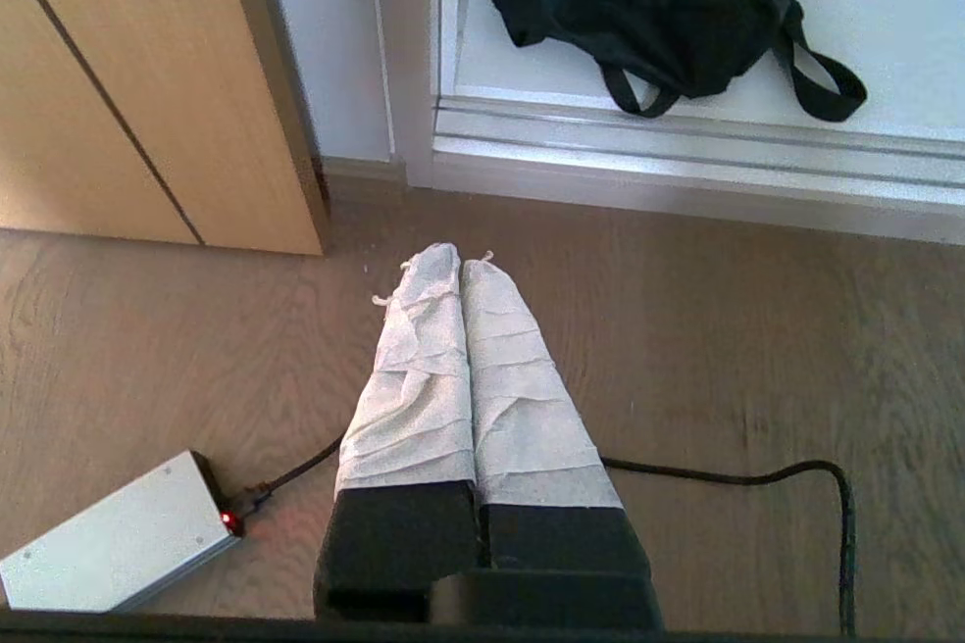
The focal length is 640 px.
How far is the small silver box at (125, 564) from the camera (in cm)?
65.2
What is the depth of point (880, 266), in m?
0.775
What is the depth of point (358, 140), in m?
0.767
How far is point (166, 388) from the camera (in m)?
0.755
